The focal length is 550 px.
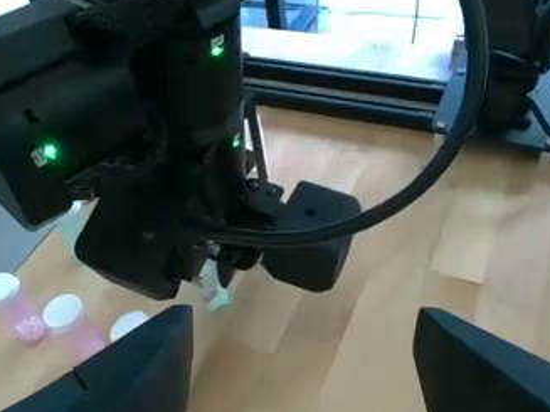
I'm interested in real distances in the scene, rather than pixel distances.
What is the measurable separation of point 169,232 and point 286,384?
20.8 cm

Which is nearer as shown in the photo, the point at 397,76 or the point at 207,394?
the point at 207,394

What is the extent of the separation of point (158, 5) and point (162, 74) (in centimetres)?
3.9

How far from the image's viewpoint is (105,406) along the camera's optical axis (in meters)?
0.065

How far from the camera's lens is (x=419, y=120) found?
616mm

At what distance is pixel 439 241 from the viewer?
1.663 feet

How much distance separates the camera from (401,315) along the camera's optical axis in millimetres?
453

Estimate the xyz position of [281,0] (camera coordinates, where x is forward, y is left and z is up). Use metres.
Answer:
(2.452, -0.026, 0.896)

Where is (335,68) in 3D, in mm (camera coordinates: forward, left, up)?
(702, -75, 173)

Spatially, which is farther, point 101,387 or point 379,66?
point 379,66

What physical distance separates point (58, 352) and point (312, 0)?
279.0 cm

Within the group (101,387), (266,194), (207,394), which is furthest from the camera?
(207,394)

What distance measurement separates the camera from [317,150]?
0.618m

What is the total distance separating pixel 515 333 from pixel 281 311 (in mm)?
188

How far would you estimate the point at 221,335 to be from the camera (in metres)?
0.454

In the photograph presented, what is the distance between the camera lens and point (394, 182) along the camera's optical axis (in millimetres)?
570

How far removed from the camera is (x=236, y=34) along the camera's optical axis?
0.814 ft

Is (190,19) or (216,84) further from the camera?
(216,84)

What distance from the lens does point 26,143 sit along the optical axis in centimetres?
19.5

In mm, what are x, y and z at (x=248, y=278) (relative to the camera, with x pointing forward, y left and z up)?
(455, 23, -61)

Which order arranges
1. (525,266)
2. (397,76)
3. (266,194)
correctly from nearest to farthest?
(266,194) < (525,266) < (397,76)

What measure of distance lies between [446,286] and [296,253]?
0.232 m

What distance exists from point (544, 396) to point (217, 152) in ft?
0.721
